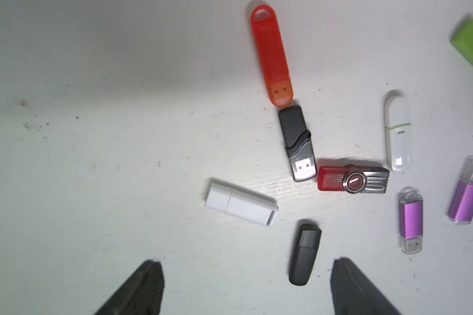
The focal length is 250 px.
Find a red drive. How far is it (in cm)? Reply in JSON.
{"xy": [354, 179], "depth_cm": 18.8}
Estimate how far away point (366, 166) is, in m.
0.19
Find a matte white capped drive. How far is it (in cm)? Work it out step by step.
Position in the image: (239, 203)
Opposite edges: (208, 194), (276, 215)
Span in pixels = √((276 - 208)² + (215 - 194)²) = 71 px
Physical span ≈ 5.5 cm
Depth = focal length × physical span / span in pixels = 250 × 5.5 / 71 = 19.4 cm
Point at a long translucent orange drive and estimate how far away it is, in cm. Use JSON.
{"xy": [270, 53], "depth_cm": 16.6}
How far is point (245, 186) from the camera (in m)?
0.20
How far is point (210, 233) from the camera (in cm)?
20.4
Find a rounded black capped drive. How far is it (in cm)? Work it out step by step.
Position in the image: (305, 252)
Opposite edges: (297, 285), (311, 221)
Span in pixels = √((311 - 297)² + (285 - 221)²) = 66 px
Physical span ≈ 5.4 cm
Depth = focal length × physical span / span in pixels = 250 × 5.4 / 66 = 20.5 cm
